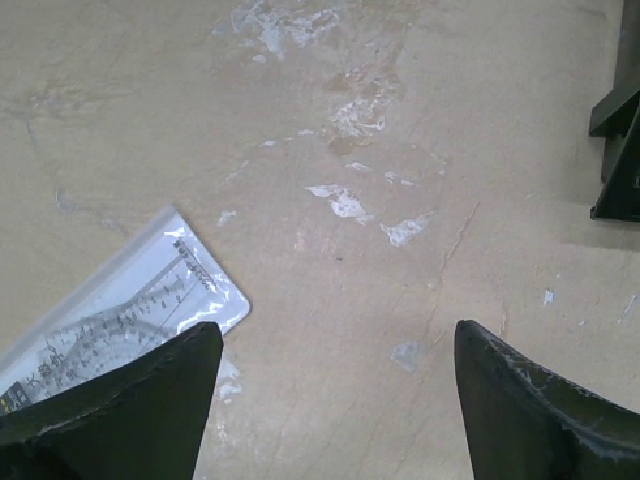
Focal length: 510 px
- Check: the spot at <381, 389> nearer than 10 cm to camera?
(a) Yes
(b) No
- b
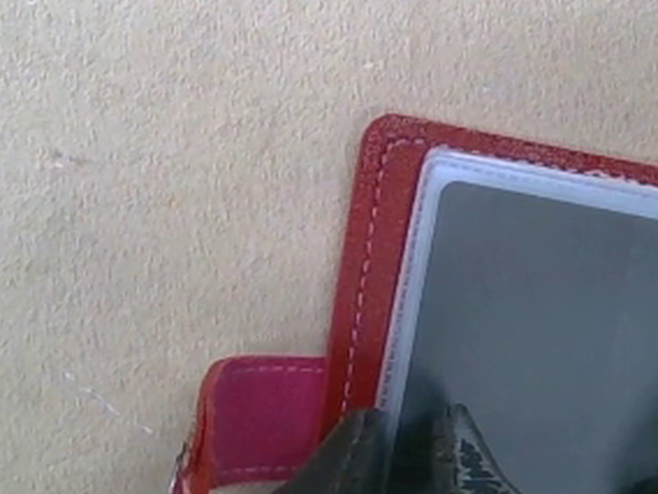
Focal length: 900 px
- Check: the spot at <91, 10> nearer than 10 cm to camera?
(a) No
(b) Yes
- a
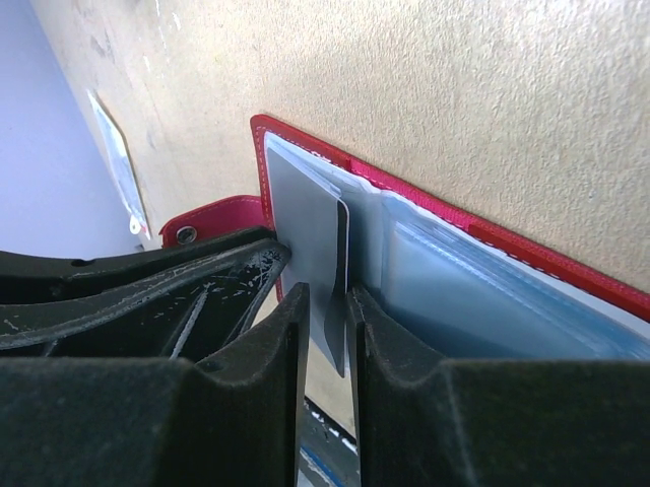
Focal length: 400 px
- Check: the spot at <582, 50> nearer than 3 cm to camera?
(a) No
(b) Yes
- a
